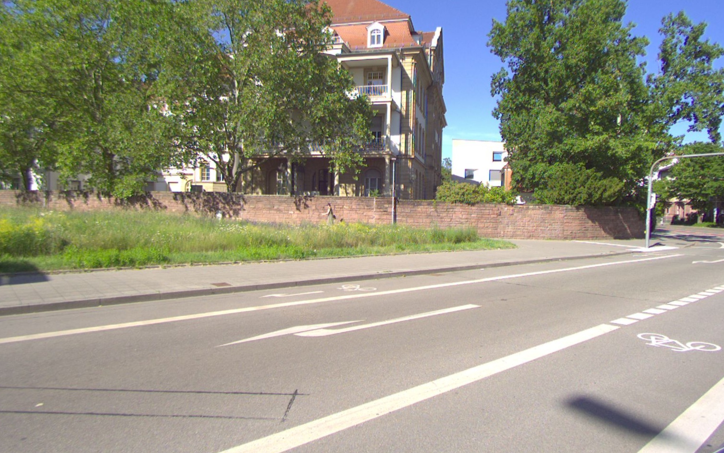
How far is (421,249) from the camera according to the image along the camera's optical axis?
17.9 metres

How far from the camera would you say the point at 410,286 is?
1077 cm

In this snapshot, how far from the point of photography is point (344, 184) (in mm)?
43644

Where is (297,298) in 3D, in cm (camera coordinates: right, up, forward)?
(-121, -129, 881)

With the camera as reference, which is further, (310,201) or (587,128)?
(587,128)

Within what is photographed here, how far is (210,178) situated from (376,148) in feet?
111

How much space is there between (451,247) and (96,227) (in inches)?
503

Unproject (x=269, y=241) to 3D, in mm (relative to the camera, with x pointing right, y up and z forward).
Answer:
(-3022, -466, 15402)

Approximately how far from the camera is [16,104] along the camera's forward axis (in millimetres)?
33339

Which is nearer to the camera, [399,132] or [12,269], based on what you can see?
[12,269]

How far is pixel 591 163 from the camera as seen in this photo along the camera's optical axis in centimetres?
3369

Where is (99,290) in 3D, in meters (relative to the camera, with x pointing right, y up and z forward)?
(-4.74, -1.11, 8.40)

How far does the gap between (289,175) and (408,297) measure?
3399 centimetres

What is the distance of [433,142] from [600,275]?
41558mm

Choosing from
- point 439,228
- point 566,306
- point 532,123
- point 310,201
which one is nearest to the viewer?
point 566,306

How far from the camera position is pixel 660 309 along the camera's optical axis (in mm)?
8378

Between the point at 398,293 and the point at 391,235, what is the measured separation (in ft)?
32.4

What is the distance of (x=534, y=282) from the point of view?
38.3ft

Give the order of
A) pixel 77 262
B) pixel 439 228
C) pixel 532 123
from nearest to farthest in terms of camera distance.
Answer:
pixel 77 262
pixel 439 228
pixel 532 123

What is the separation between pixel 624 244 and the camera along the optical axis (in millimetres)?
28826

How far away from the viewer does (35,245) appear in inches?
442

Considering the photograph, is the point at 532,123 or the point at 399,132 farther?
the point at 399,132

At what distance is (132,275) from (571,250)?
1831 cm
